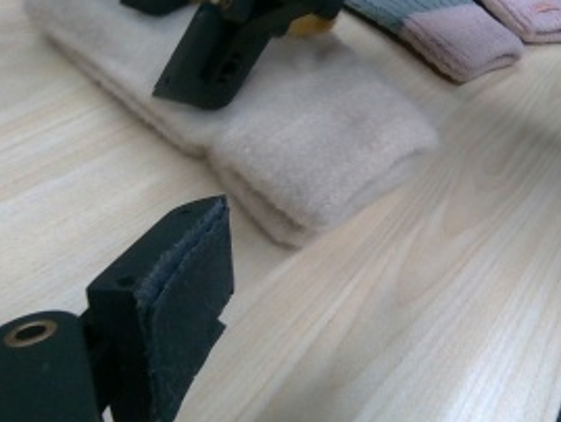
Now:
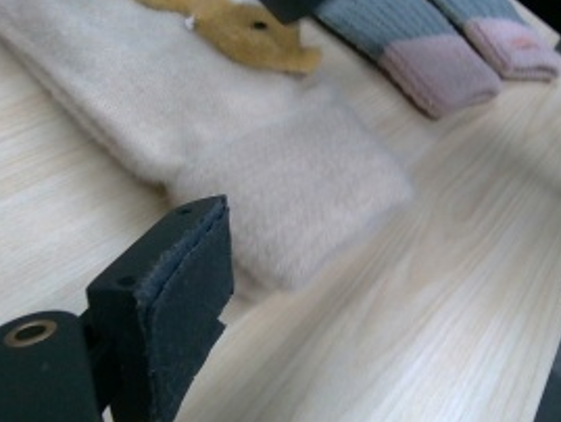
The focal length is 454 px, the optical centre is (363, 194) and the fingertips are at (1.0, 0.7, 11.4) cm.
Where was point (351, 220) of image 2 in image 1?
[376, 160]
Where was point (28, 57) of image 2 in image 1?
[77, 54]
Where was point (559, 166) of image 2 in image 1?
out of view
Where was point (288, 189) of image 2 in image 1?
[315, 137]
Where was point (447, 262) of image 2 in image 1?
[481, 211]
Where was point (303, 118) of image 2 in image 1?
[325, 77]
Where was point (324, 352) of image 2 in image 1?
[366, 293]
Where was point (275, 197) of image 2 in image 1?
[303, 145]
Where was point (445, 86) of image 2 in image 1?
[466, 50]
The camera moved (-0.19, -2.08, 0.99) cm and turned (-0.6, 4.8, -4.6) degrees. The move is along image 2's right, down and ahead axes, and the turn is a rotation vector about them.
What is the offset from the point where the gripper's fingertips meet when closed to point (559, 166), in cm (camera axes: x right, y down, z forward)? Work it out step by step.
In image 1: out of view, so can't triangulate
Depth by eye ≈ 29.3 cm
Right of the camera ≈ 12.8 cm
Down from the camera ≈ -1.9 cm
From the fingertips = (right, down, depth) - fingertips = (12.8, -1.9, 29.3) - (1.0, 0.7, 11.4) = (11.8, -2.6, 17.9) cm
Would closing now pinch that exact spot? no
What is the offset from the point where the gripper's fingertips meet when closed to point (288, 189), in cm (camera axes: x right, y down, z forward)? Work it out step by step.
In image 1: (315, 137)
Lens distortion: small
Without the rotation = (315, 137) rotated by (0.6, -4.8, 4.6) degrees = (281, 126)
Parallax in y = 126 - 189 = -63 px
Pixels from centre = 126 - 194 = -68 px
Depth = (focal length × move down - pixels from centre × move ahead) / parallax = (454 × (-2.08) - (-68) × 0.99) / (-63) = (-944.32 - (-67.32)) / (-63) = -877 / (-63) = 13.9 cm
Right of the camera = (x - centre x) × depth / focal length = (288 - 363) × 13.9 / 454 = -2.3 cm
Down from the camera = (y - centre y) × depth / focal length = (189 - 194) × 13.9 / 454 = -0.2 cm
From the fingertips = (right, down, depth) - fingertips = (-2.3, -0.2, 13.9) - (1.0, 0.7, 11.4) = (-3.3, -0.9, 2.5) cm
Would closing now pinch that exact spot? no
